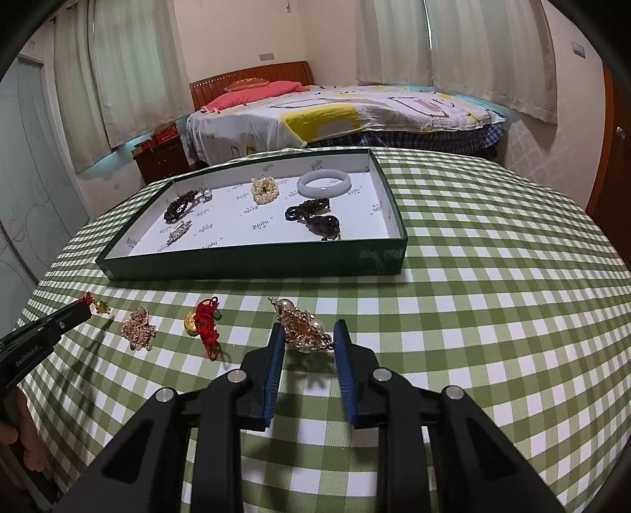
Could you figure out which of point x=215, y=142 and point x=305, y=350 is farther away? point x=215, y=142
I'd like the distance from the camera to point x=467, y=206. 237 mm
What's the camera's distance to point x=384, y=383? 71 mm
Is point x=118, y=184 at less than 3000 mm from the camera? yes
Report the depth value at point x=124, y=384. 133 mm
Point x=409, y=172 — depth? 303 mm
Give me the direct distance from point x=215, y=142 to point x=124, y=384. 1206 mm
